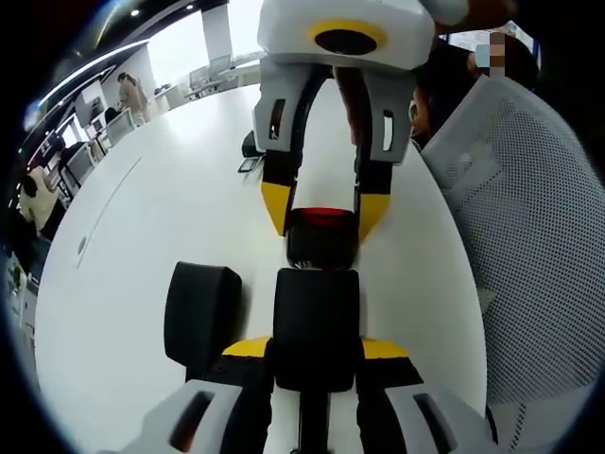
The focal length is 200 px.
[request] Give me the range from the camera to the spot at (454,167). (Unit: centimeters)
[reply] 20.5 centimetres
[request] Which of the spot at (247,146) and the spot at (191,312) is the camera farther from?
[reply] the spot at (247,146)
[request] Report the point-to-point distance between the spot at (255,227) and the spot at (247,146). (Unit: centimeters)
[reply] 12.4 centimetres
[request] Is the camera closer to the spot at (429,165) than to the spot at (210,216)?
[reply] no
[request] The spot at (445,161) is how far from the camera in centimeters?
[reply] 21.8 centimetres
